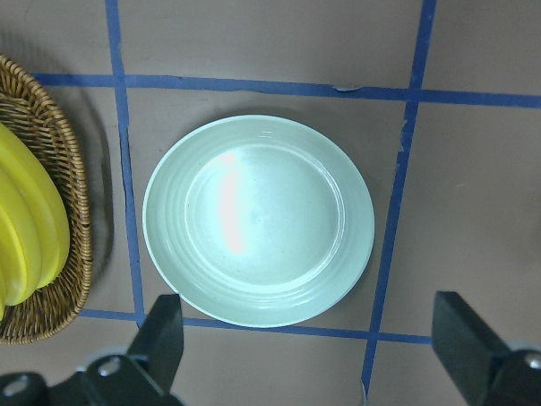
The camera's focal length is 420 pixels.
the surface at column 134, row 243 distance from lens = 399 mm
the surface at column 61, row 277 distance from lens = 401 mm
the surface at column 164, row 209 distance from lens = 367 mm
the surface at column 510, row 350 distance from lens = 109 mm
the surface at column 493, row 399 distance from lens = 83 mm
the surface at column 365, row 401 distance from lens = 451 mm
depth at the surface at column 133, row 384 = 94 mm
direct distance the surface at column 365, row 401–the surface at column 493, row 399 = 411 mm
